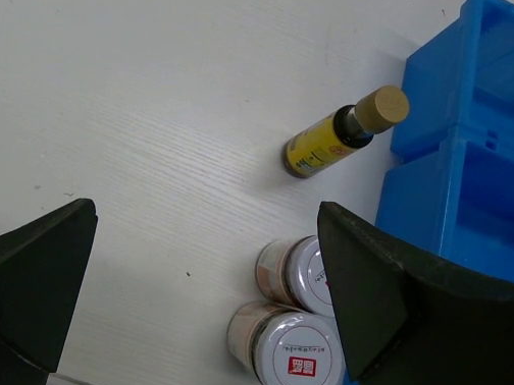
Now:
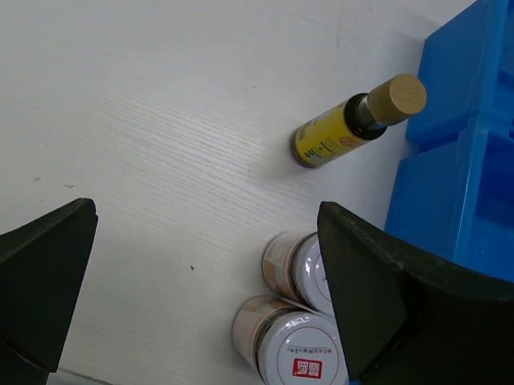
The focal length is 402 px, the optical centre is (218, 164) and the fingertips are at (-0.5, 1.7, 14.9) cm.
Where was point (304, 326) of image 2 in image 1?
[298, 325]
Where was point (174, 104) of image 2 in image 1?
[171, 116]
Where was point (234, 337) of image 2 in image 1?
[229, 342]
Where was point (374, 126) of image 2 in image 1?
[362, 135]
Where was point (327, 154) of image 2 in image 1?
[318, 163]
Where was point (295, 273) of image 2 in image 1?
[289, 276]
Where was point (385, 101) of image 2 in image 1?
[371, 110]
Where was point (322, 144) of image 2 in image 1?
[313, 153]
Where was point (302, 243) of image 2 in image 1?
[295, 248]
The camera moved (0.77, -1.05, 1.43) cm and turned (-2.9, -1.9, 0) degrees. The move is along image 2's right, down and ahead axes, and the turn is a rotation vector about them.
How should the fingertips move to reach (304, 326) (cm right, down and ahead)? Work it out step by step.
Match in image 1: (298, 325)
Lens distortion: small
With the camera's turn undone = (298, 325) rotated by (2.9, 1.9, 0) degrees = (310, 303)
Shift in y = 303 − 326 = -23 px
Pixels from centre = 303 − 164 = 139 px
Depth = (focal length × move down − pixels from centre × move ahead) / shift = (402 × (-1.05) − 139 × 1.43) / (-23) = (-422.1 − 198.77) / (-23) = -620.87 / (-23) = 27.0 cm
Right of the camera = (x − centre x) × depth / focal length = (304 − 218) × 27.0 / 402 = 5.8 cm
Down from the camera = (y − centre y) × depth / focal length = (326 − 164) × 27.0 / 402 = 10.9 cm
Offset = (right, down, depth) − fingertips = (5.8, 10.9, 27.0) − (-0.5, 1.7, 14.9) = (6.3, 9.2, 12.1) cm
Is that point where the fingertips would close? no
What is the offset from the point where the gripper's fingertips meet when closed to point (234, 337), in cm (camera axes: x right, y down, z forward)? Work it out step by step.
Match in image 1: (229, 342)
Lens distortion: small
With the camera's turn undone = (229, 342) rotated by (2.9, 1.9, 0) degrees = (242, 318)
Shift in y = 318 − 337 = -19 px
Pixels from centre = 318 − 164 = 154 px
Depth = (focal length × move down − pixels from centre × move ahead) / shift = (402 × (-1.05) − 154 × 1.43) / (-19) = (-422.1 − 220.22) / (-19) = -642.32 / (-19) = 33.8 cm
Right of the camera ≈ 1.3 cm
Down from the camera ≈ 14.7 cm
Offset = (right, down, depth) − fingertips = (1.3, 14.7, 33.8) − (-0.5, 1.7, 14.9) = (1.8, 13.0, 18.9) cm
Is that point where the fingertips would close? no
